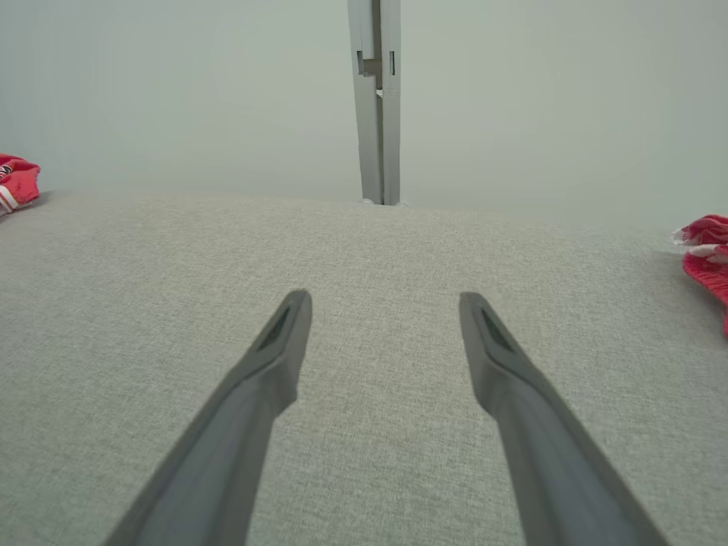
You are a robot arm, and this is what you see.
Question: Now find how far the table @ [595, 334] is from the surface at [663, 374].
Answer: 4.2 centimetres

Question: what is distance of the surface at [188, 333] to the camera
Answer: 25.9 centimetres

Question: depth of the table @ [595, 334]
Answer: 23.9 centimetres

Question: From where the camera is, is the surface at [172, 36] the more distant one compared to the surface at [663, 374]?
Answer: yes

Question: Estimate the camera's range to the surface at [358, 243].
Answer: 34.7 centimetres

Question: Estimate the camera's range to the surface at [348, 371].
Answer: 22.4 centimetres

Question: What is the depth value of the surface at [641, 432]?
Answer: 18.4 centimetres

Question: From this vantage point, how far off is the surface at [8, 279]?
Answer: 33.5 centimetres

